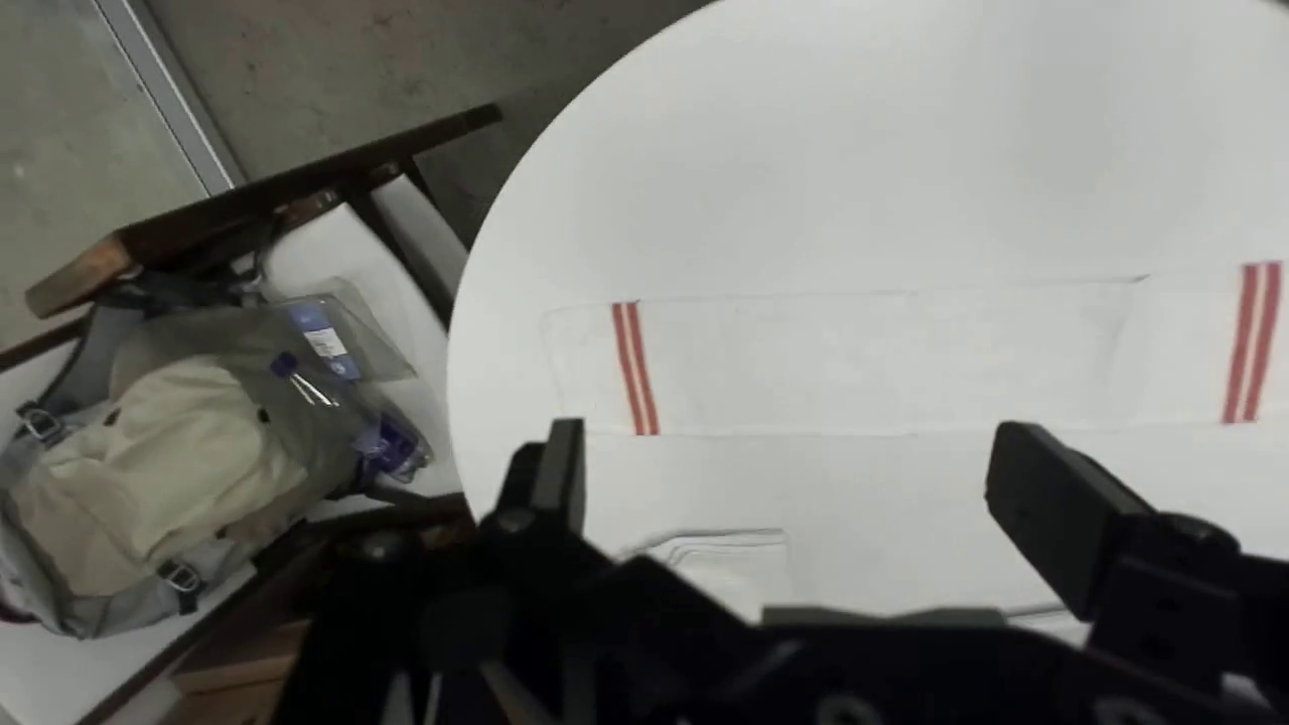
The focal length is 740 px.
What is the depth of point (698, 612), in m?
0.089
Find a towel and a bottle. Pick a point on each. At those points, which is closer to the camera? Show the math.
Towel: pixel (1121, 350), depth ≈ 61.0 cm
Bottle: pixel (387, 444), depth ≈ 95.6 cm
Compare the depths: 61.0 < 95.6
Answer: towel
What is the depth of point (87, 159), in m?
1.726
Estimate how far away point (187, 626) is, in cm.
110.7
